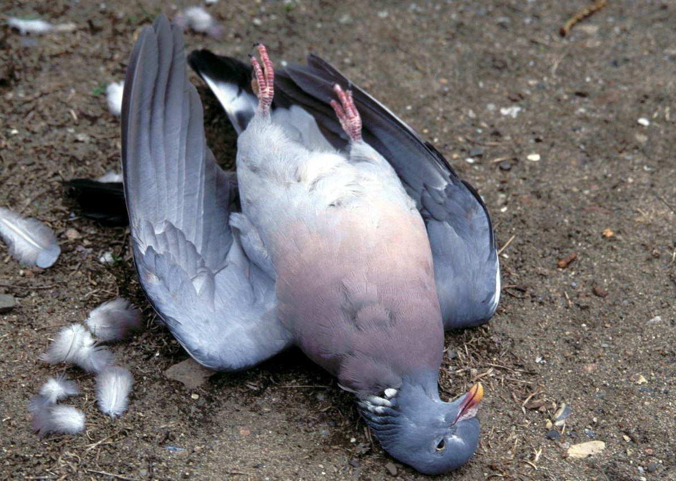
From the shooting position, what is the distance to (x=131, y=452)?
3.06 meters

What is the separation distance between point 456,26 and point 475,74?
47cm

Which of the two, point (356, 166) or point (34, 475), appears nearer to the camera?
point (34, 475)

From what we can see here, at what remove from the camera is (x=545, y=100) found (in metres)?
4.71

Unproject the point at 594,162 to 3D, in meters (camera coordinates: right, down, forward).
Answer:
(1.57, -0.48, 4.37)

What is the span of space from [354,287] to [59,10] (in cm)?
317

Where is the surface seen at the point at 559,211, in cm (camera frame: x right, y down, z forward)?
(129, -17, 416)

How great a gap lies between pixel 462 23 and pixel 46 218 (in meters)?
3.09

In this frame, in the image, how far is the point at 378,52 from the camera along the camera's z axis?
489 cm

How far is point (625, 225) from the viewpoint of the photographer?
4055 mm

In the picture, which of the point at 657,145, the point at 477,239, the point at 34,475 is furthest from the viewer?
the point at 657,145

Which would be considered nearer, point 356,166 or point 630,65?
point 356,166

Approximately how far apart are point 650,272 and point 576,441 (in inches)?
44.5

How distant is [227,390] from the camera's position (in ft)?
11.1

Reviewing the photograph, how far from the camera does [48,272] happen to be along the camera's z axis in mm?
3740

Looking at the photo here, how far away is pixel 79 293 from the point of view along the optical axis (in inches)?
145

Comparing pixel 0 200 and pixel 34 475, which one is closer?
pixel 34 475

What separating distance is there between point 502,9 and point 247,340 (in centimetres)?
330

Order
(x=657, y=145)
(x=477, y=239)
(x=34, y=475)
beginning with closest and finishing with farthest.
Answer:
(x=34, y=475) → (x=477, y=239) → (x=657, y=145)

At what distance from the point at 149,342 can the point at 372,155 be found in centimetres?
146

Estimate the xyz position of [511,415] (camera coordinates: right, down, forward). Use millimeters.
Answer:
(805, 809, 3307)

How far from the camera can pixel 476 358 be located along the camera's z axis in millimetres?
3516

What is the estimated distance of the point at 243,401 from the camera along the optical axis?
3328 mm
